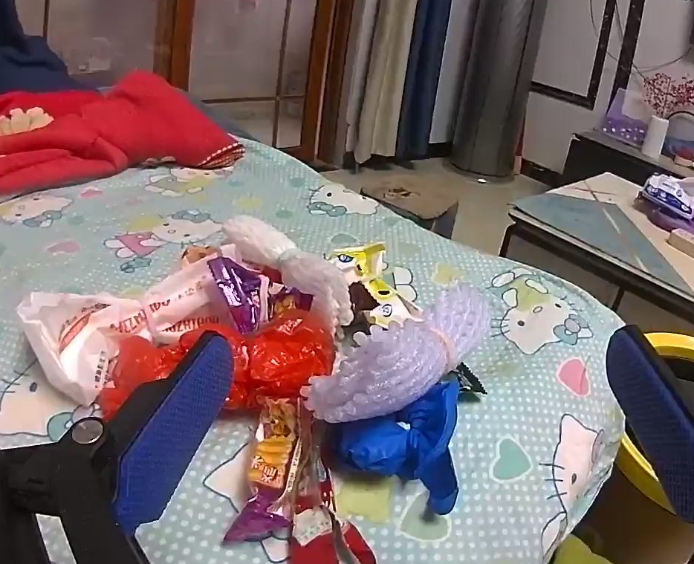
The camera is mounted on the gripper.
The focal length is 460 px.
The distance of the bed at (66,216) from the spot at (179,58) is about one hundred fifty-one centimetres.
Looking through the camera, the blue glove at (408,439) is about twenty-two centimetres away.
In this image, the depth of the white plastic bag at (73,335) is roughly twenty-four centimetres.
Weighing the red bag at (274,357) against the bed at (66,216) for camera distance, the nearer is the red bag.
